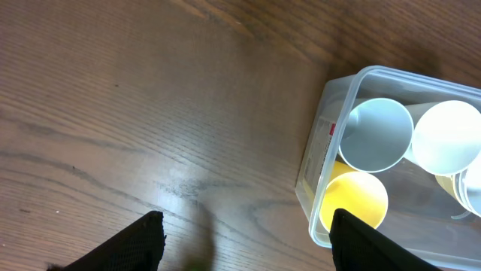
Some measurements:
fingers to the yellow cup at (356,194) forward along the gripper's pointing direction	15.3 centimeters
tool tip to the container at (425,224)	40.9 centimeters
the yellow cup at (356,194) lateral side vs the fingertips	right
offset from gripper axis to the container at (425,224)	right: 28.1 centimeters and down: 21.5 centimeters
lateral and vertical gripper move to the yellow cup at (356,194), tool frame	right: 13.2 centimeters and down: 11.3 centimeters
